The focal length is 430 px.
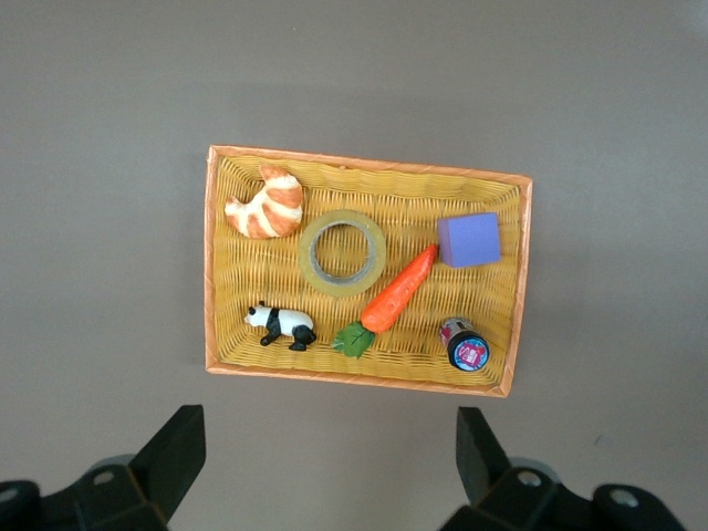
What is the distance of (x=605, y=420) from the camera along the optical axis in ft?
2.076

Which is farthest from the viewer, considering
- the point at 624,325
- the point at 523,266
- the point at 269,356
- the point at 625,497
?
the point at 624,325

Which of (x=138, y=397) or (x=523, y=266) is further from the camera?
(x=138, y=397)

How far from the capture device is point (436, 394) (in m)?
0.623

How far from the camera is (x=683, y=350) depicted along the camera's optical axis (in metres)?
0.619

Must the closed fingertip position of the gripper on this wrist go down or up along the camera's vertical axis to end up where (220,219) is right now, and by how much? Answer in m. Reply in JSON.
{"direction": "up", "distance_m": 0.126}

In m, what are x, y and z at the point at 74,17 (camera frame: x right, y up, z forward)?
(-0.362, 0.323, 0.544)

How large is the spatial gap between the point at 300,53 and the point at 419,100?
0.167 meters

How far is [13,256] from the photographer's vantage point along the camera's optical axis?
583 mm

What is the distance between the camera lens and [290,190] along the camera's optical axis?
20.74 inches

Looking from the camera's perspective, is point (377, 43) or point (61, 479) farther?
point (61, 479)

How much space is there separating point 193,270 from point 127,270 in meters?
0.090

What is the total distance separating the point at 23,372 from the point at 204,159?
0.401 meters

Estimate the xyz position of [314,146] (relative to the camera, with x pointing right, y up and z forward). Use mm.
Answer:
(-57, 165, 573)

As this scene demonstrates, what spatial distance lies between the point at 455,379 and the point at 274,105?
43.3 centimetres

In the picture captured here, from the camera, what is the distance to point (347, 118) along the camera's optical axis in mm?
568

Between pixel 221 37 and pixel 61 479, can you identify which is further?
pixel 61 479

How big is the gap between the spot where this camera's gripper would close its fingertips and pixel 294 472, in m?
0.536

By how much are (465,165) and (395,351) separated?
27.3 cm

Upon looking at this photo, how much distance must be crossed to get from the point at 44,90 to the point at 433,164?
20.44 inches

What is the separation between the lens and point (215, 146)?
50.9 centimetres

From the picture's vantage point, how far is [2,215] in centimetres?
57.6

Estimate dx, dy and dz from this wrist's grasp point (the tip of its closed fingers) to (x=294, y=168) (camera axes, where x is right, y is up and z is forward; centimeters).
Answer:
(-6.8, 18.9, 37.0)

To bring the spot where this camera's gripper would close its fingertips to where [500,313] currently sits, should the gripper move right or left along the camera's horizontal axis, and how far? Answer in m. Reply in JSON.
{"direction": "right", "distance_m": 0.196}

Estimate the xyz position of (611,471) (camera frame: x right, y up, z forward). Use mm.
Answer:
(385, -306, 645)

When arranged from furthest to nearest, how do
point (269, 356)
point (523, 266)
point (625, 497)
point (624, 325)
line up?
point (624, 325), point (269, 356), point (523, 266), point (625, 497)

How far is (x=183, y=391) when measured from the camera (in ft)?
2.018
